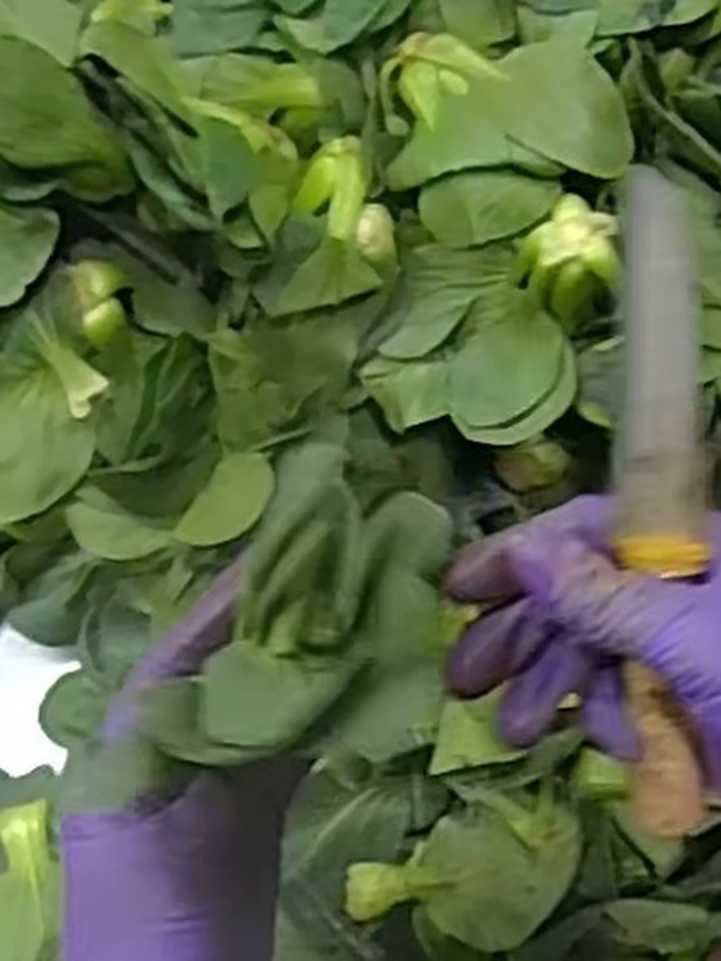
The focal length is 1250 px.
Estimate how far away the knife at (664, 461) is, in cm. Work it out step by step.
Edges: (660, 172), (660, 838)
Physical size across the view ≈ 19.1 cm
Apparent size = 838 - 172 = 666 px
Depth = focal length · physical size / apparent size = 1250 · 19.1 / 666 = 35.8 cm
